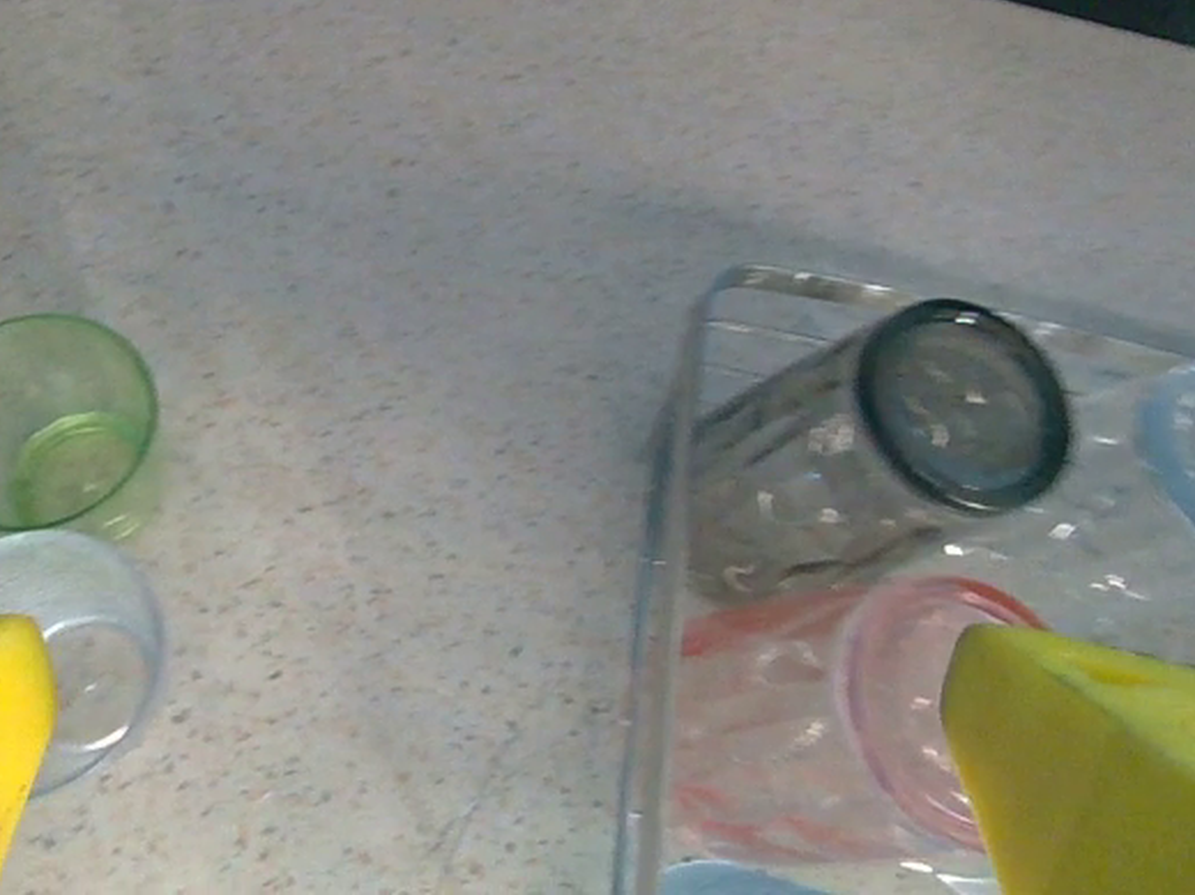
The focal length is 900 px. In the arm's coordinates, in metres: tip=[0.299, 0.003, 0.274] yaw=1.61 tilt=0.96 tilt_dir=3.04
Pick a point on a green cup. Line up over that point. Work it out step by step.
Green cup: pixel (33, 424)
Going straight down, the gripper lands at: (357, 760)
Error right in the picture ≈ -0.136 m
Error up in the picture ≈ 0.119 m
Picture right, in the arm's axes = (cos(yaw), sin(yaw)) = (cos(1.61), sin(1.61)) = (-0.039, 0.999)
Picture up, in the arm's axes = (-sin(yaw), cos(yaw)) = (-0.999, -0.039)
Move = error right · picture right + error up · picture up = -0.136 · (-0.039, 0.999) + 0.119 · (-0.999, -0.039) = (-0.114, -0.141) m
New position = tip + move = (0.299, 0.003) + (-0.114, -0.141) = (0.185, -0.138) m
Distance to move = √((-0.114)² + (-0.141)²) = 0.181 m
Already lined up (within 0.02 m)? 0.181 ≥ 0.02, so no
